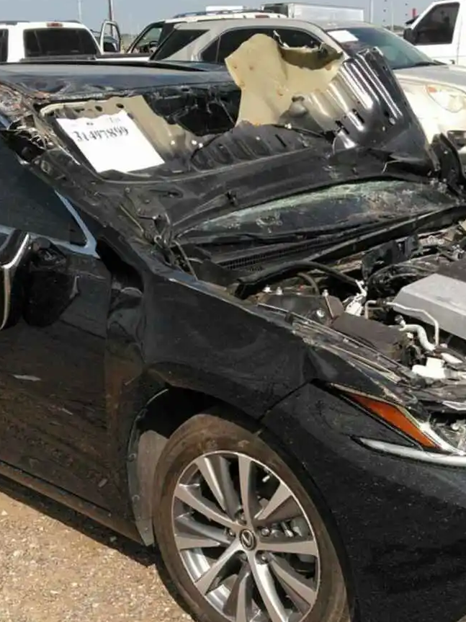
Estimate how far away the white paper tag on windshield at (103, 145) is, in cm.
360.9
